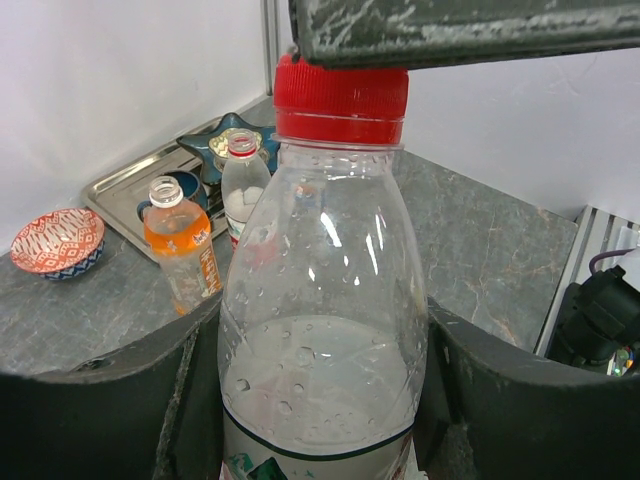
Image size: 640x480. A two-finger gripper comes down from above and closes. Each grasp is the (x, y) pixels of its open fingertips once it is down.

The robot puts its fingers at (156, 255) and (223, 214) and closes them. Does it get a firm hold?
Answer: No

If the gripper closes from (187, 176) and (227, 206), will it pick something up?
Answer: No

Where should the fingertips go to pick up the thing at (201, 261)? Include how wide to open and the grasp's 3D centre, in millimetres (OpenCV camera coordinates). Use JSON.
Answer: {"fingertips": [[127, 223], [195, 187]], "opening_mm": 78, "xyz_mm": [-167, -38, 400]}

